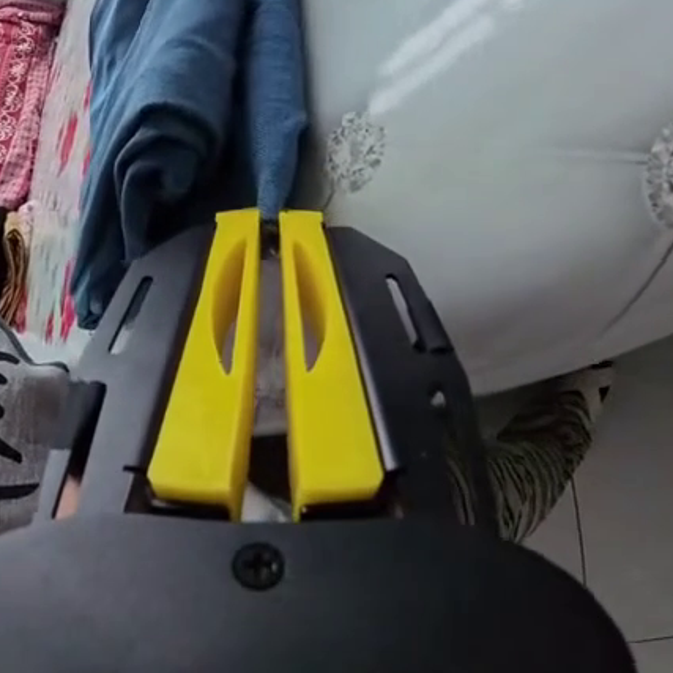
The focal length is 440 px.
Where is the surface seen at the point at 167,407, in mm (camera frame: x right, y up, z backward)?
(-28, -13, -72)

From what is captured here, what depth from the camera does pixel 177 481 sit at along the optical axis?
6.4cm

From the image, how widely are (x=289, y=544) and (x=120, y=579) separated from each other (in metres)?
0.021

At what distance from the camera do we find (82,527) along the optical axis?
5.1cm

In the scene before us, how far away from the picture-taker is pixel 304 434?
0.240 ft

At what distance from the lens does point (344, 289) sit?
0.094 metres

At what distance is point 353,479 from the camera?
0.069 m

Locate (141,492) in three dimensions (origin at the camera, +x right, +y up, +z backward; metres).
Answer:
(-0.029, -0.025, -0.064)

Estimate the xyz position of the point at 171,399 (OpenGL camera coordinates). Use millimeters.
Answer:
(-28, -12, -73)

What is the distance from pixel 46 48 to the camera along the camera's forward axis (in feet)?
4.438

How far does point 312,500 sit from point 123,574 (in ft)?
0.096

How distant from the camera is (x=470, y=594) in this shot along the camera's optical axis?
0.175ft

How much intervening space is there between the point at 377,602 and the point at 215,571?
20 mm

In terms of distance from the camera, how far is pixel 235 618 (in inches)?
1.89

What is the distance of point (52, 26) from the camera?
4.426 feet
